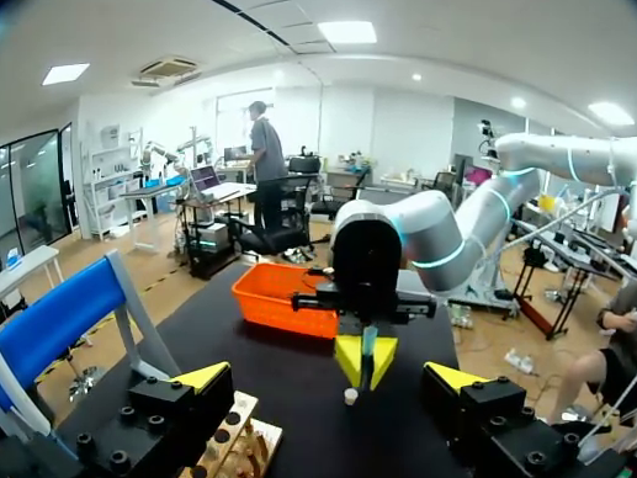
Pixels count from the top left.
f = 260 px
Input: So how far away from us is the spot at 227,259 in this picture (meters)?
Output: 2.611 m
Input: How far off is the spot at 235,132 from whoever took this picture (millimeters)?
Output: 5504 mm
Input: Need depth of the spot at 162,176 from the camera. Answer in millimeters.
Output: 2981 mm
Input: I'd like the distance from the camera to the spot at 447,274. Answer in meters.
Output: 0.357 m
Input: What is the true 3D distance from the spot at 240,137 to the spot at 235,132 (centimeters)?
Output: 19.8 cm
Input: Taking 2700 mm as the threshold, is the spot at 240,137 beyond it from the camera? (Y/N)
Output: Y
